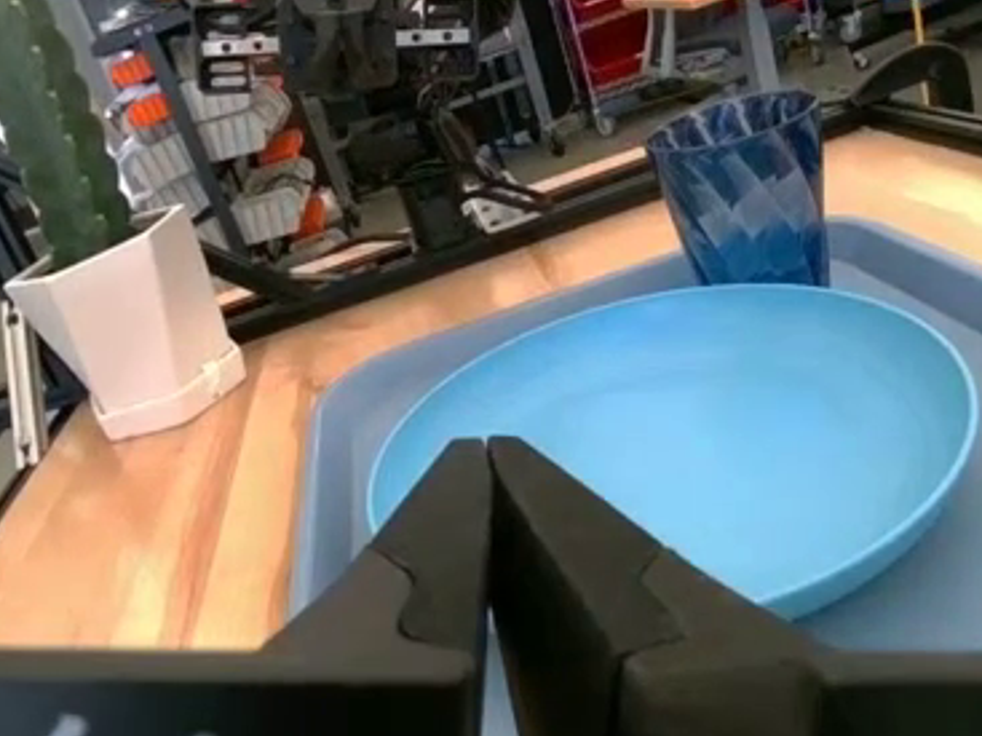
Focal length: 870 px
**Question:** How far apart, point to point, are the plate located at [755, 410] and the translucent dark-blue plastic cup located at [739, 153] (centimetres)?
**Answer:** About 12.6 centimetres.

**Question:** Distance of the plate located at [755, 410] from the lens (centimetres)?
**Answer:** The camera is 39.3 centimetres from the plate located at [755, 410].

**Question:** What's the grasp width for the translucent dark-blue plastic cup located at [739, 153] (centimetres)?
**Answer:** About 7.6 centimetres across.

